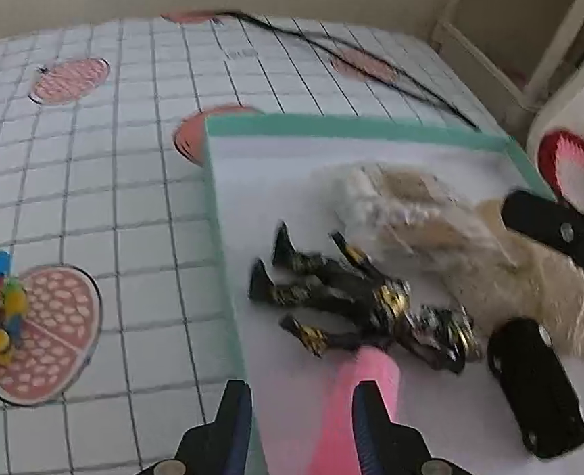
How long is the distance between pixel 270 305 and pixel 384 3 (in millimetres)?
483

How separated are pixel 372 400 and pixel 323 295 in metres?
0.074

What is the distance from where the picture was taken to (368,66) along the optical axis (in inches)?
14.34

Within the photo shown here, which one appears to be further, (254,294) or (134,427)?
(254,294)

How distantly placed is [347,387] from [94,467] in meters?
0.105

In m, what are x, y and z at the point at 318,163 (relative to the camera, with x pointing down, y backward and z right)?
(-0.046, -0.252, 0.016)

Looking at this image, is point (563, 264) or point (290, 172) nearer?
point (563, 264)

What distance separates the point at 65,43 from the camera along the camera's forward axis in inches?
12.32

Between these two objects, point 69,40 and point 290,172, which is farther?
point 69,40

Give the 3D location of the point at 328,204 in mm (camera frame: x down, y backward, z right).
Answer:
(-19, -233, 21)

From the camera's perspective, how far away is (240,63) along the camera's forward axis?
0.323 metres

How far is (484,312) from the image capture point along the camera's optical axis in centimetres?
19.5

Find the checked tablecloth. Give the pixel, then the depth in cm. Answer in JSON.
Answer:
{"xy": [98, 161], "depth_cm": 22.8}

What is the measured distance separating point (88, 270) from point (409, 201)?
0.522 ft

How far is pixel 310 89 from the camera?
0.317 m

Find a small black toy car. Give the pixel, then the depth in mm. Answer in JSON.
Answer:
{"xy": [537, 398], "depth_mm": 164}

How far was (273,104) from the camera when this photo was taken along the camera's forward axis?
29.3 cm

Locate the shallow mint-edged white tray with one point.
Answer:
[226,201]

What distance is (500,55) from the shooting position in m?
0.558

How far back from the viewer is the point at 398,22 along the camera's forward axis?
51.8 cm
